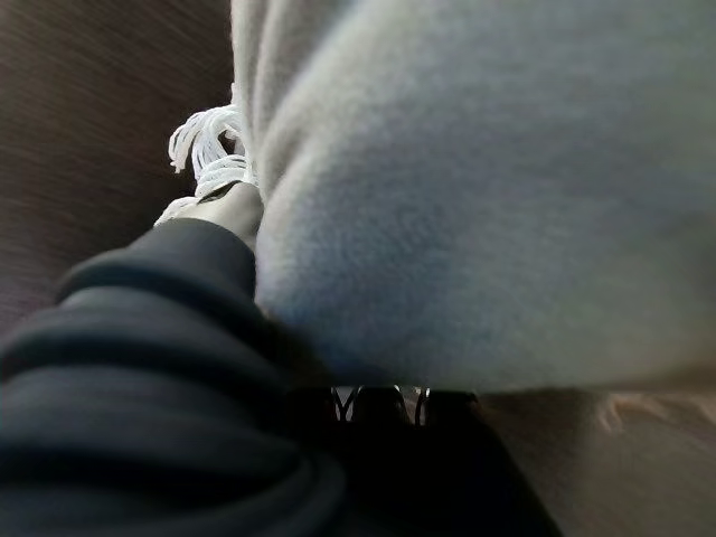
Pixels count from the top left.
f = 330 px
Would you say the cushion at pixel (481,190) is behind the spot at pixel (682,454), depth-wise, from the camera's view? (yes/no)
No.

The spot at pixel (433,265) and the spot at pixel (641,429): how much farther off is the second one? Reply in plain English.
Compared with the spot at pixel (433,265), the spot at pixel (641,429) is farther from the lens by 96 mm.

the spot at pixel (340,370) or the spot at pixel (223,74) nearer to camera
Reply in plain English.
For the spot at pixel (340,370) versus the spot at pixel (223,74), closer to the camera is the spot at pixel (340,370).

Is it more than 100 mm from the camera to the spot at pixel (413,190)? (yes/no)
No.

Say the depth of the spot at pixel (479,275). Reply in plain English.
The distance from the camera to the spot at pixel (479,275) is 56 mm.

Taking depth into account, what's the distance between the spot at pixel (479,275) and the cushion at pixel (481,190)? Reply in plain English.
The estimated distance from the cushion at pixel (481,190) to the spot at pixel (479,275) is 14 mm.

